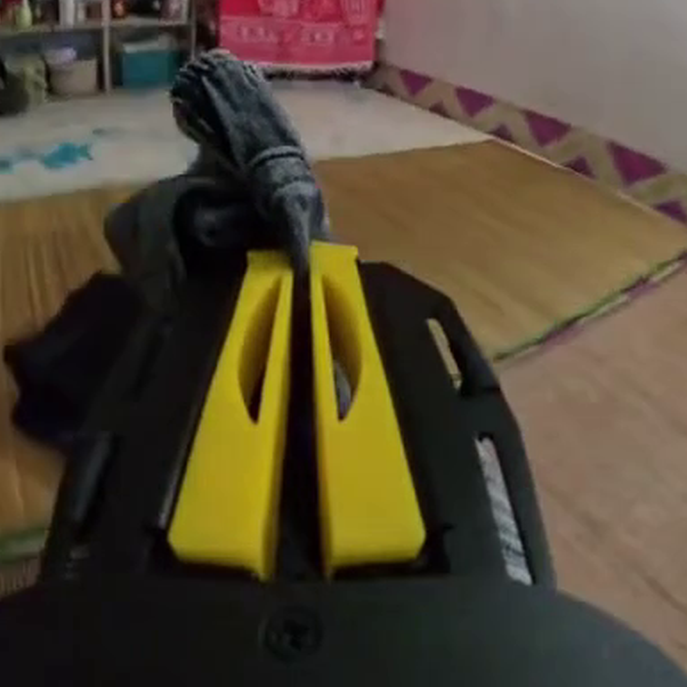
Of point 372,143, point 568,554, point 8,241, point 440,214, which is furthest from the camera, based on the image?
point 372,143

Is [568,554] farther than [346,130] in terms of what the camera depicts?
No

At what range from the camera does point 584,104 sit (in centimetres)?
186.0

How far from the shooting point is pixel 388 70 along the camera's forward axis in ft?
8.903

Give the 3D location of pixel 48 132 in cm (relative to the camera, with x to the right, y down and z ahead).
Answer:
(-120.0, -81.9, 171.7)

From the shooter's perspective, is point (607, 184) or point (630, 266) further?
point (607, 184)

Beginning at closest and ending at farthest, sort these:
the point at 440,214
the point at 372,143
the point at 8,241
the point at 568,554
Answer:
the point at 568,554 → the point at 8,241 → the point at 440,214 → the point at 372,143

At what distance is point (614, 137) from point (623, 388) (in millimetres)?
1412

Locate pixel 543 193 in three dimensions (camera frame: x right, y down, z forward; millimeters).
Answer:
(725, -513, 1689)

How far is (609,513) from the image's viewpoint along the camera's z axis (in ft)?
2.255

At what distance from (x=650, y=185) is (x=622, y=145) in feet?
0.676

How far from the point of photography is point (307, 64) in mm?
2561

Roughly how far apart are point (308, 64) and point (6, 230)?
2.093m

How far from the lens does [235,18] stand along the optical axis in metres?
2.253

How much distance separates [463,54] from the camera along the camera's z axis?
2268 mm

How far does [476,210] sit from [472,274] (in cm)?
40.0

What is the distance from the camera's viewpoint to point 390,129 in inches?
85.06

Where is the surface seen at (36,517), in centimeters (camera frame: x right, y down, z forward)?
(-37.4, 23.1, 55.3)

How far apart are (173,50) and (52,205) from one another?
5.972 feet

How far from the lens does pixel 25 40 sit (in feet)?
6.732

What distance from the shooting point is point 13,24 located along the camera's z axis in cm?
192.6

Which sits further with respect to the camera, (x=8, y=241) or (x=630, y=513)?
(x=8, y=241)

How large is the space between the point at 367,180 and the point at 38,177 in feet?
3.486
